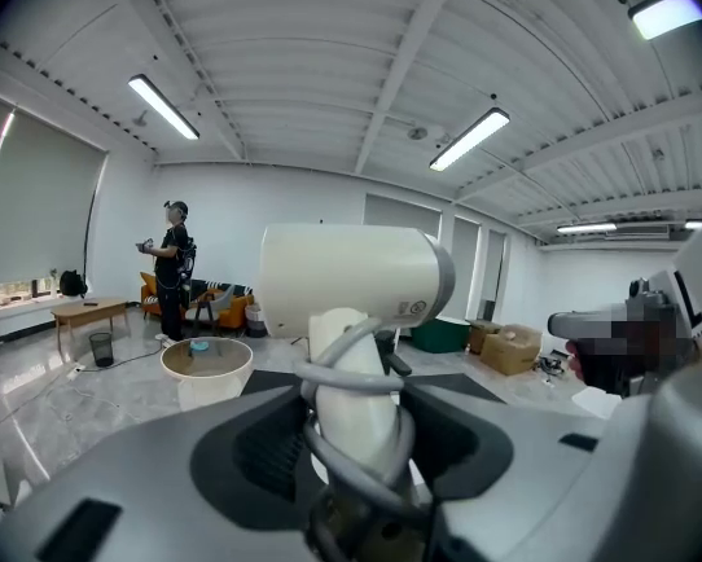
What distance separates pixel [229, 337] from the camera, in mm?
2113 mm
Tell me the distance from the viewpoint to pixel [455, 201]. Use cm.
294.5 cm
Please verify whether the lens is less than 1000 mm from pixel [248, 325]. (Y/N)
N
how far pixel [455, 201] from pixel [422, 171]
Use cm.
81.3 cm
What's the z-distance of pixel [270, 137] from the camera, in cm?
214.3 cm
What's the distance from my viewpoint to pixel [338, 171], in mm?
2632 mm
